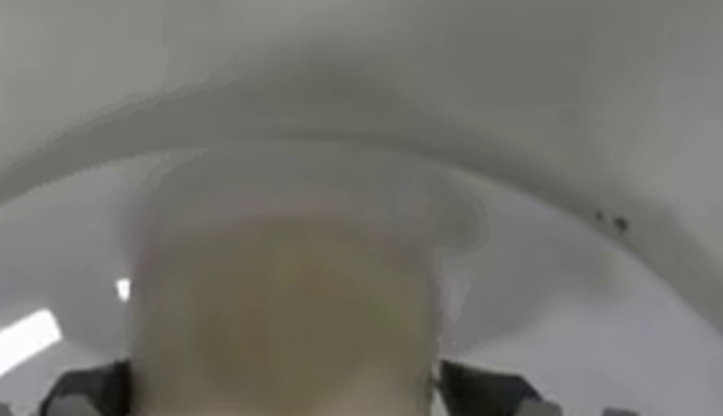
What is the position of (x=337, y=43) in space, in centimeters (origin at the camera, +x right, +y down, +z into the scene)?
(-0.8, -4.8, 25.2)

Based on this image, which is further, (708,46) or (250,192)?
(708,46)

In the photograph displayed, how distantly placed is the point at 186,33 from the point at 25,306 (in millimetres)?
89

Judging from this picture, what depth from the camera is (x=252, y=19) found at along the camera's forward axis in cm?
24.9

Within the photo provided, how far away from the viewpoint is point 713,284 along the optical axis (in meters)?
0.261

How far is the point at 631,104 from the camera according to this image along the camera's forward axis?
0.264 meters

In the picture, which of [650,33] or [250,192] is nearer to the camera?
[250,192]

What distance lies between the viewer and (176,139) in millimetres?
241

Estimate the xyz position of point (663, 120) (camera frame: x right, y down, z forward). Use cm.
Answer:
(8.7, -2.6, 26.5)

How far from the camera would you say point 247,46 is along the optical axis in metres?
0.248

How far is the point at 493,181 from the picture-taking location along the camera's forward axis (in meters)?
0.249

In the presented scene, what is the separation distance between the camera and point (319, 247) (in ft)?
0.759

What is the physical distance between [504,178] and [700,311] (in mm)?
66

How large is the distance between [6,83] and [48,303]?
0.065m

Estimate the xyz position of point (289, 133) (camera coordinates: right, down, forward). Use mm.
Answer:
(-21, -21, 246)

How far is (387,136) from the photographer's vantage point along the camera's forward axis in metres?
0.251

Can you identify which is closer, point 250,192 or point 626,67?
point 250,192

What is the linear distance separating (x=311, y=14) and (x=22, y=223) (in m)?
0.101

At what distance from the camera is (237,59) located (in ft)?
0.810

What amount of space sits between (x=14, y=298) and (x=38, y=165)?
0.039 meters
